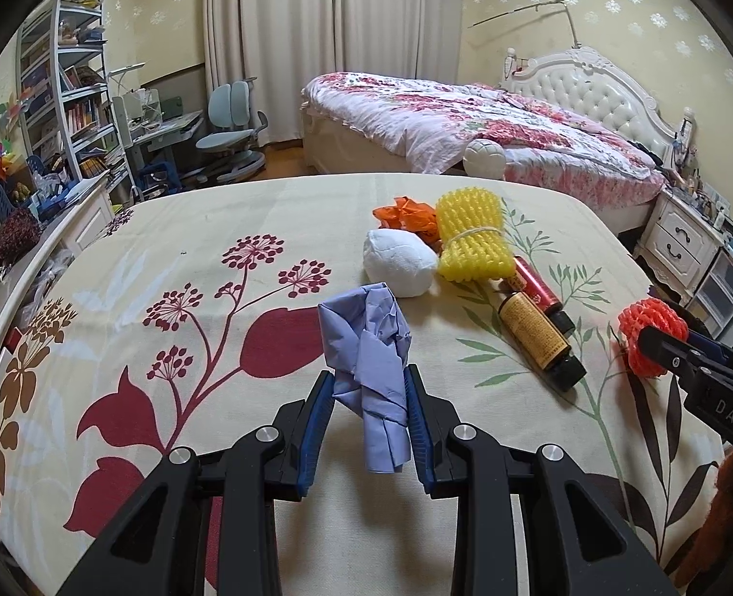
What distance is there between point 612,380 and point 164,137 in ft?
7.20

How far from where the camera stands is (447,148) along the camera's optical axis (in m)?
0.58

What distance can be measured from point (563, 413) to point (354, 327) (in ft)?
0.44

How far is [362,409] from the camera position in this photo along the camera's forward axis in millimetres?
103

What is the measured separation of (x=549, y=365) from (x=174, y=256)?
0.33m

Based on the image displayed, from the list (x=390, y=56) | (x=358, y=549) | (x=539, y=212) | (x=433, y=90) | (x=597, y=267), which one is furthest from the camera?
(x=390, y=56)

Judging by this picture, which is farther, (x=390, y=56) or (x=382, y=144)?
(x=390, y=56)

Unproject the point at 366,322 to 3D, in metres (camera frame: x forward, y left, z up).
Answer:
(0.112, 0.000, -0.009)

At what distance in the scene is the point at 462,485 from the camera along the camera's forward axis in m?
0.06

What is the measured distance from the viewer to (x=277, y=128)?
92.07 inches

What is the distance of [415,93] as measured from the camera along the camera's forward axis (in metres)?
1.13

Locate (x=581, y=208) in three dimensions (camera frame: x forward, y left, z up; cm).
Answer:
(34.1, -31.9, 13.5)

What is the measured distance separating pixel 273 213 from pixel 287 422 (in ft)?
0.86

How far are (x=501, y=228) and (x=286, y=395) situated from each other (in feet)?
0.57

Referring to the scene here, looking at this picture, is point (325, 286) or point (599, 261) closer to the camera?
point (325, 286)

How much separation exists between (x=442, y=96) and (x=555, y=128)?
0.53 m

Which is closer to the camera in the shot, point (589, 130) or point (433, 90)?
point (589, 130)

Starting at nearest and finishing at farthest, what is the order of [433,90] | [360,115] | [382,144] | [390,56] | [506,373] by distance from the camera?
[506,373]
[382,144]
[360,115]
[433,90]
[390,56]

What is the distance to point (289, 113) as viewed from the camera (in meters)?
2.27

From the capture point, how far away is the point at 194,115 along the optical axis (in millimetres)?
1627

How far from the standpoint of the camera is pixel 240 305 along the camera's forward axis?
19.9cm

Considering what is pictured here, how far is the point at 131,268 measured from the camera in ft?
0.78

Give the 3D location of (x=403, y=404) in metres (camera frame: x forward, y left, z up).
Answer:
(0.101, -0.013, -0.038)
